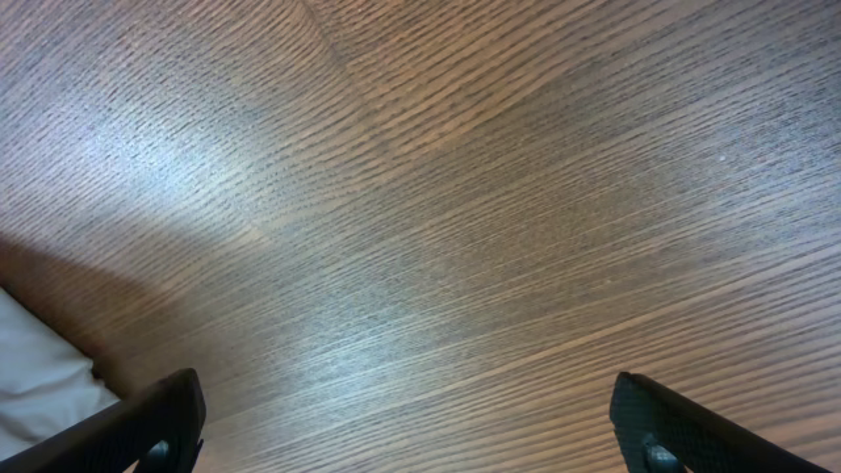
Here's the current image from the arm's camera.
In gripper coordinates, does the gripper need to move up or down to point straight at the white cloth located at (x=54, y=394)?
down
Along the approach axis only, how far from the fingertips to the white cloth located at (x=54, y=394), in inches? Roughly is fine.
5 inches
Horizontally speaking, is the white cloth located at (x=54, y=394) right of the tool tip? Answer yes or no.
no
